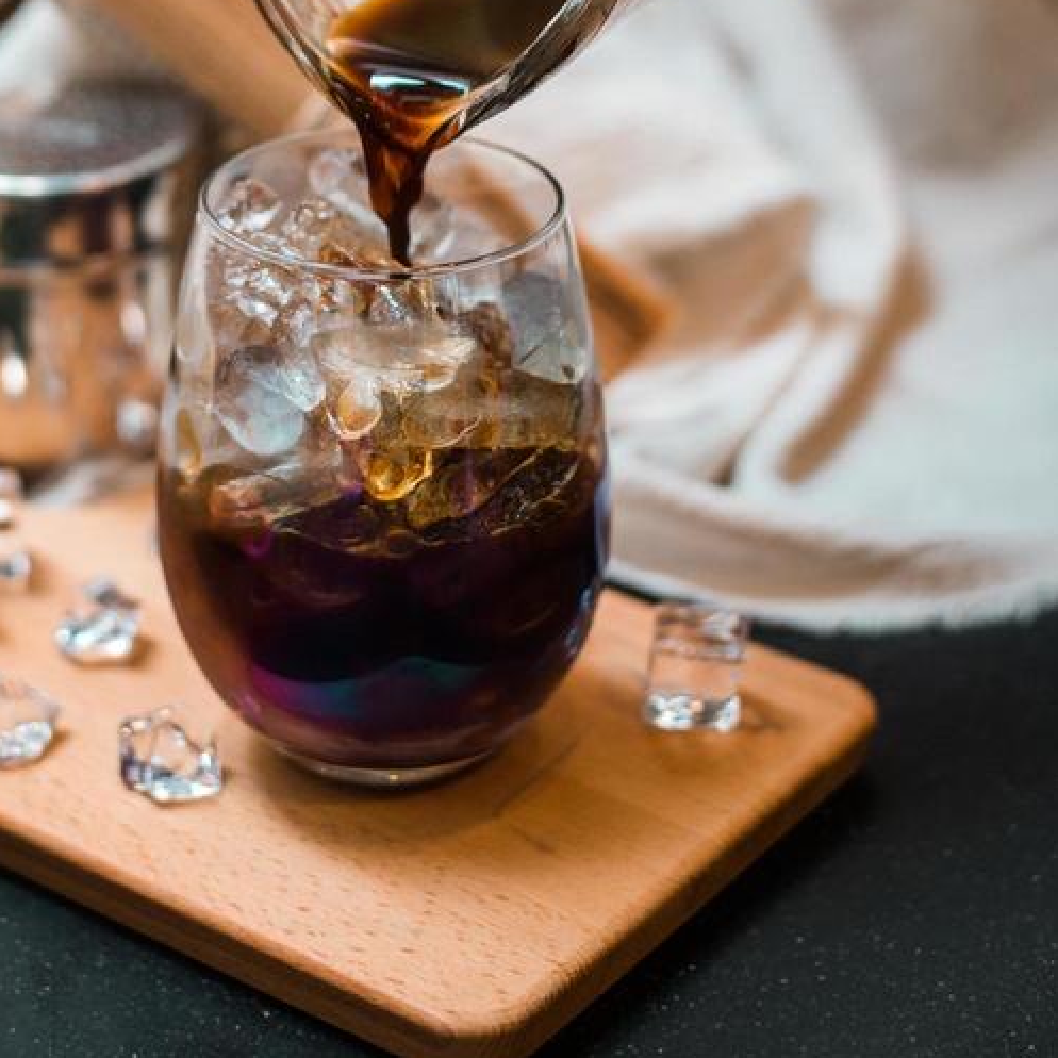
What's the camera depth reading for the jar lid at [54, 175]?
A) 717 millimetres
B) 6778 millimetres
C) 1517 millimetres
D) 3206 millimetres

A

In this photo, does the glass ice cube on board at [695, 667] lie less than 400 millimetres from the point the shot was taken from?
A) No
B) Yes

A

So how far is the glass ice cube on board at [695, 667] from the metal jar at [58, 271]?
A) 158 millimetres
B) 606 millimetres
C) 309 millimetres

A

Please determine how far apart the jar lid at [54, 175] and the stemless glass tumbler at [384, 458] are.
A) 154 millimetres
B) 289 millimetres

A

Compute the norm of the vector from the spot at [890, 277] to the spot at [407, 9].
A) 187 millimetres
B) 381 millimetres
C) 267 millimetres

A

Depth estimate for the stemless glass tumbler at [384, 458], please.
A) 585 millimetres
B) 6003 millimetres
C) 1271 millimetres
D) 2763 millimetres

A

